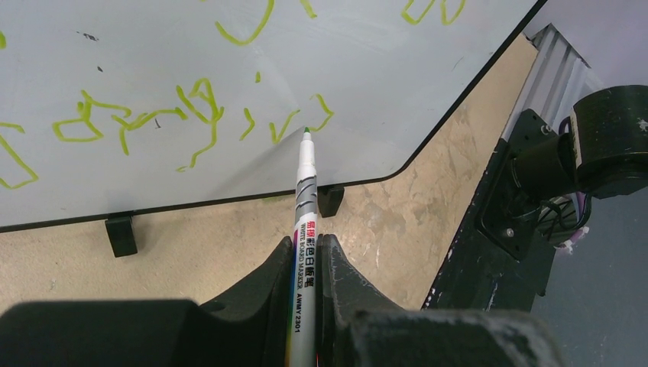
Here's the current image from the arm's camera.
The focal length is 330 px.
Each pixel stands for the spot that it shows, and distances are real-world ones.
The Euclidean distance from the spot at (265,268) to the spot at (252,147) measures 11.1 cm.
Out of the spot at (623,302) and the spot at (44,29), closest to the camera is the spot at (44,29).
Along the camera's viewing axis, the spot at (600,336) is 37.4 cm out.
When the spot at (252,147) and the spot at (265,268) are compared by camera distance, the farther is the spot at (252,147).
